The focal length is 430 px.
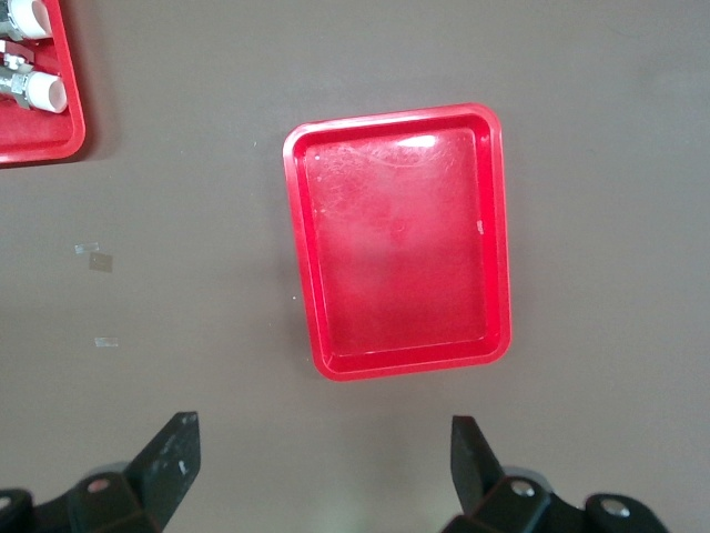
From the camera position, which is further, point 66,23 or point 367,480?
point 367,480

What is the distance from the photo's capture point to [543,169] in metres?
0.55

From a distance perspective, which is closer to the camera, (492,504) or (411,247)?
(492,504)

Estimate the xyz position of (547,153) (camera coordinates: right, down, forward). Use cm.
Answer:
(24.1, -14.6, 54.4)

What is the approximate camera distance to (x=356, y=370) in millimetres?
570

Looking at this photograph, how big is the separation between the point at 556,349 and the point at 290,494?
0.44 metres

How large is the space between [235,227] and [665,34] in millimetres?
580

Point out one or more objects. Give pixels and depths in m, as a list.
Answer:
- tray (399, 239): 0.562 m

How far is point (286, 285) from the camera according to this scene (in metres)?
0.57

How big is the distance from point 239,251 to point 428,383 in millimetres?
318

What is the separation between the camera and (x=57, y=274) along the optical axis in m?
0.57

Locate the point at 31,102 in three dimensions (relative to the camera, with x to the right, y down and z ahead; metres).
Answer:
(-0.371, -0.188, 0.484)

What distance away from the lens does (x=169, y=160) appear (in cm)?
53.9

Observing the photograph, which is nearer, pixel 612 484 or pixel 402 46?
pixel 402 46

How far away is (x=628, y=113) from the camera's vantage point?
0.54 metres

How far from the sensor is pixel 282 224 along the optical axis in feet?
1.83

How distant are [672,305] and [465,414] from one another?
0.32m

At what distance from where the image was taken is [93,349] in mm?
589
